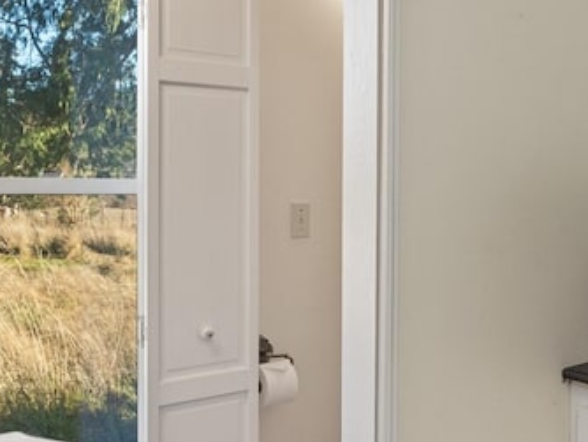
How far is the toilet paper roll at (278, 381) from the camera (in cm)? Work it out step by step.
Edge pixels: (278, 356), (278, 403)
Actual size: about 13.9 cm
Size in pixels = 403 - 356 = 47 px
Focal length: about 700 px
Depth = focal length * actual size / size in pixels = 700 * 13.9 / 47 = 207.0 cm
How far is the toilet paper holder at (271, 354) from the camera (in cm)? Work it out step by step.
Edge pixels: (258, 360), (294, 360)
Actual size: about 11.4 cm
Size in pixels = 294 - 258 = 36 px
Depth = focal length * actual size / size in pixels = 700 * 11.4 / 36 = 221.7 cm
